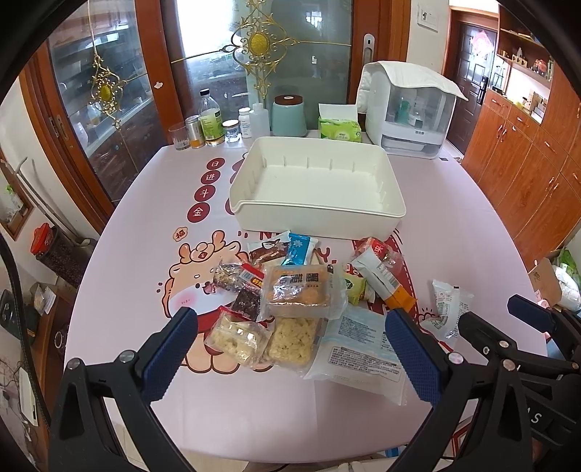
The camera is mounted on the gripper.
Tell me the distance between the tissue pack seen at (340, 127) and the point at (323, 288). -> 53.0 centimeters.
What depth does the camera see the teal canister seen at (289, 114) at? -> 58.1 centimeters.
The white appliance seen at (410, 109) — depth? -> 48.5 centimeters.
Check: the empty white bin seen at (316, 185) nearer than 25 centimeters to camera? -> No.
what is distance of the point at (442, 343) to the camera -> 27.0 centimeters.
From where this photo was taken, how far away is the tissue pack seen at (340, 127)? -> 59.4 centimeters.
